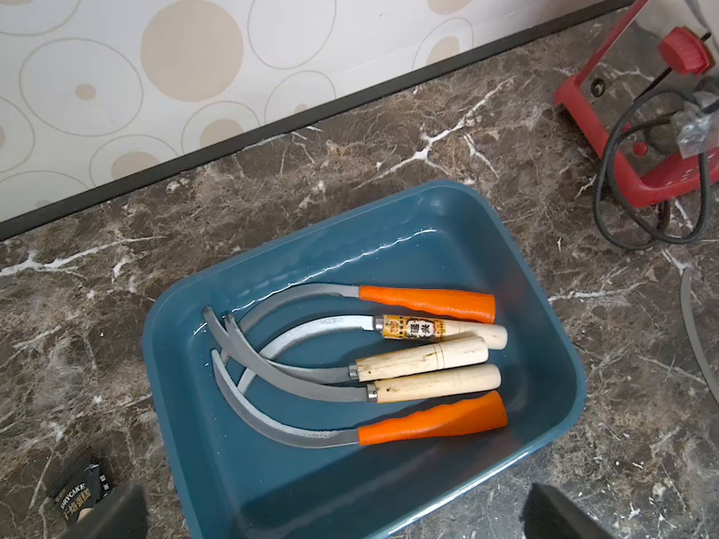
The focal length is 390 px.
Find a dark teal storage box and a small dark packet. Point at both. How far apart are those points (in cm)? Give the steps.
Dark teal storage box: at (285, 510), depth ≈ 35.3 cm
Small dark packet: at (83, 486), depth ≈ 33.9 cm
Gap across the image ≈ 17.9 cm
Depth gap = 35.3 - 33.9 = 1.4 cm
Total distance = √(gap across the image² + depth gap²) = √(17.9² + 1.4²) = 18.0 cm
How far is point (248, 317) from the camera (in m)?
0.404
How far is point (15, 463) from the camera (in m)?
0.361
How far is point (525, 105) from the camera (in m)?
0.520
